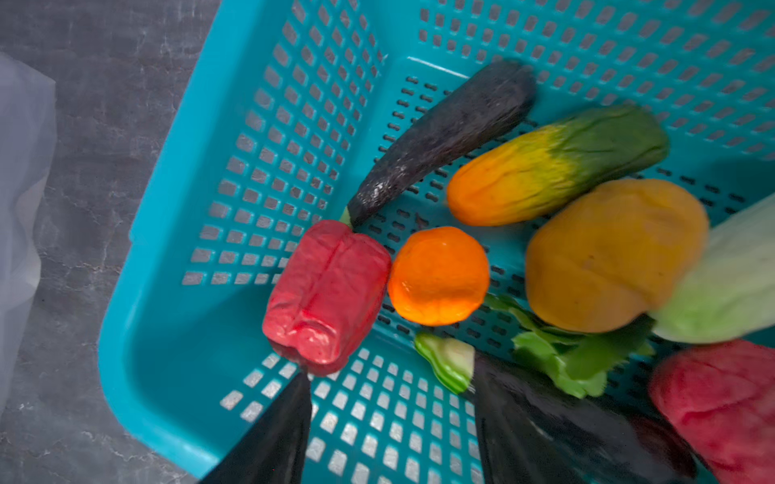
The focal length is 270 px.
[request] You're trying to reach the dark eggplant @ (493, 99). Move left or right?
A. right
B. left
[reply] A
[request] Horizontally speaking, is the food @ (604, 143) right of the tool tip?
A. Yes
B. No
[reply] A
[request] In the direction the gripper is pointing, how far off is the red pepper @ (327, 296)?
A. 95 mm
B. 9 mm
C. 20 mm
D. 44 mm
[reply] D
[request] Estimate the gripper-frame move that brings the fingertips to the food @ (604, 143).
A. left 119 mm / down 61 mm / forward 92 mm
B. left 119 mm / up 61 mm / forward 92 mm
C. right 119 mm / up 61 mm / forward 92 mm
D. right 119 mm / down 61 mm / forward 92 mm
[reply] C
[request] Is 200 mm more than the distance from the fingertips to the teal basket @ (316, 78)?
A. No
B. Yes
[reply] B
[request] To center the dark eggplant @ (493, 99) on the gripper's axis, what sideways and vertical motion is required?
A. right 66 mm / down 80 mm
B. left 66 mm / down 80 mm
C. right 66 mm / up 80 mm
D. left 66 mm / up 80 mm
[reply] C
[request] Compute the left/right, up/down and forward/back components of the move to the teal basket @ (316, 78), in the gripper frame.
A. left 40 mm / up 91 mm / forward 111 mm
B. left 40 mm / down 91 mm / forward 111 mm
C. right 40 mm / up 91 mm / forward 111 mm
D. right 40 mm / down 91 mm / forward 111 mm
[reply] A
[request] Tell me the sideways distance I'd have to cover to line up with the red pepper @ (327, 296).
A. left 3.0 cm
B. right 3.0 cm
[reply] A
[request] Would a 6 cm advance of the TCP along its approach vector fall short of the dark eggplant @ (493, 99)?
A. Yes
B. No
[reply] A
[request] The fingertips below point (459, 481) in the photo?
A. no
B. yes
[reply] A
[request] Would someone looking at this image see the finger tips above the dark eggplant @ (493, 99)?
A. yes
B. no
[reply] B
